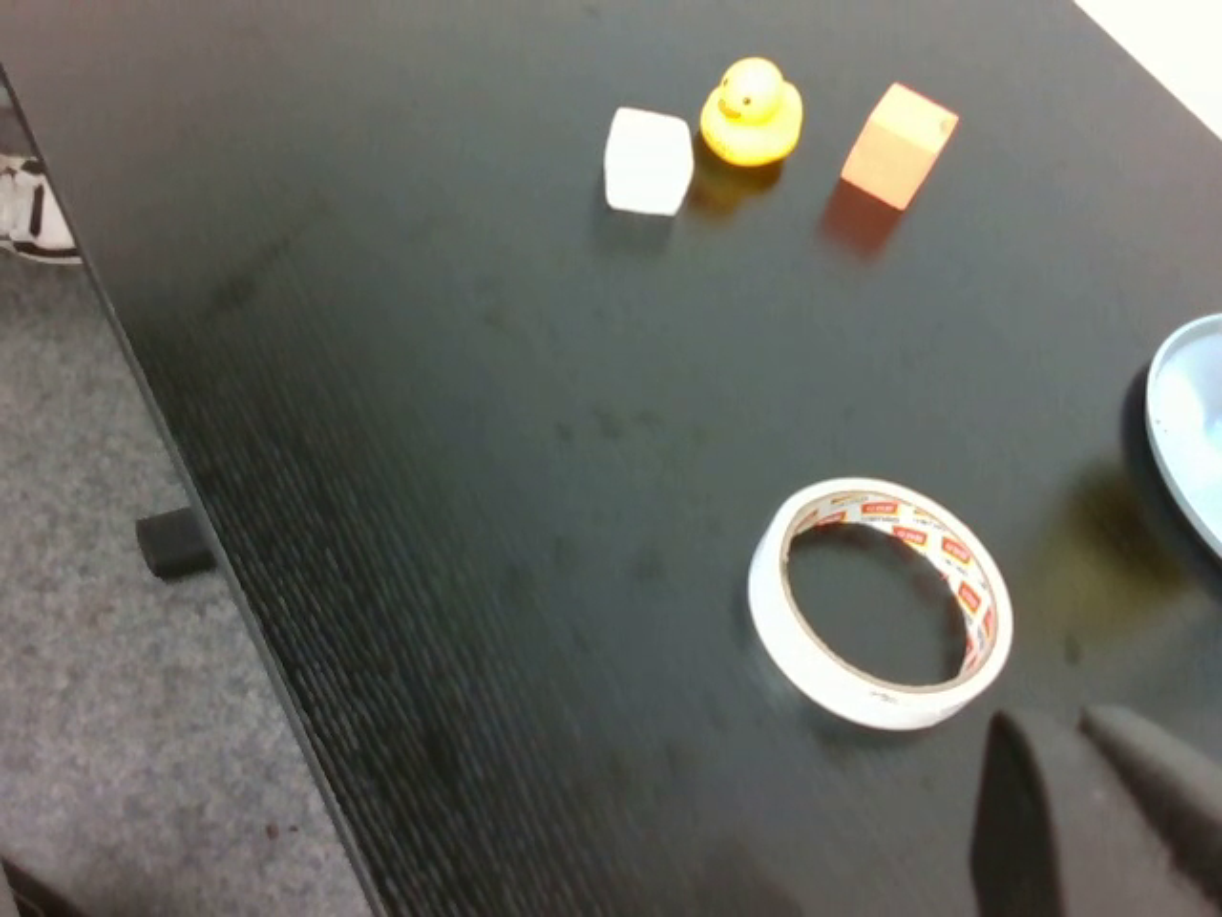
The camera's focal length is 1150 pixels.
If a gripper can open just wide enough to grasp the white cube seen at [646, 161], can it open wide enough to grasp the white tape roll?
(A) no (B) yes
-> (A)
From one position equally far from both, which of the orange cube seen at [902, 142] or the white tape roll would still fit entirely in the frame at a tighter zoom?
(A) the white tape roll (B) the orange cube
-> (B)
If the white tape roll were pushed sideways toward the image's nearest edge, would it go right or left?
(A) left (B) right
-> (B)
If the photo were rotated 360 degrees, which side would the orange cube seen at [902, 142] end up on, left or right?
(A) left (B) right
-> (B)
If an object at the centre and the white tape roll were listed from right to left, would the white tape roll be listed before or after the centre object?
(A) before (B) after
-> (A)
